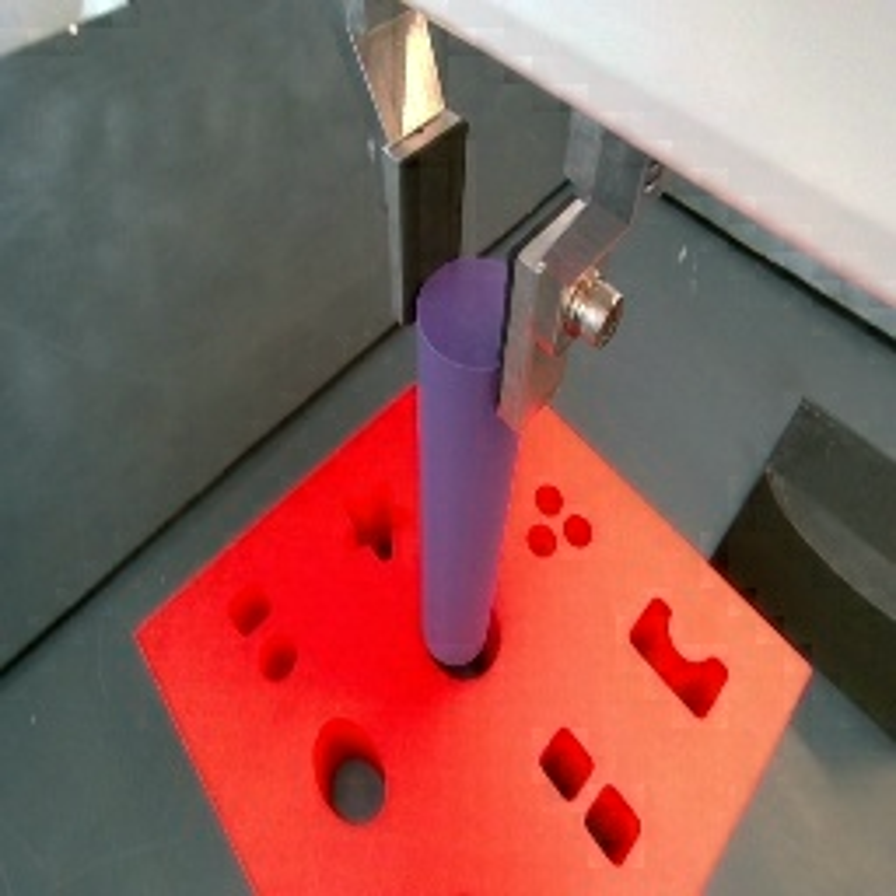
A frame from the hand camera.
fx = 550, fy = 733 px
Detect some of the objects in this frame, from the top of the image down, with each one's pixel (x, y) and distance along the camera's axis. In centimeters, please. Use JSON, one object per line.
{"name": "black plastic block", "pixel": [813, 544], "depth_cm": 27.2}
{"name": "red board with holes", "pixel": [628, 708], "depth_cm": 24.3}

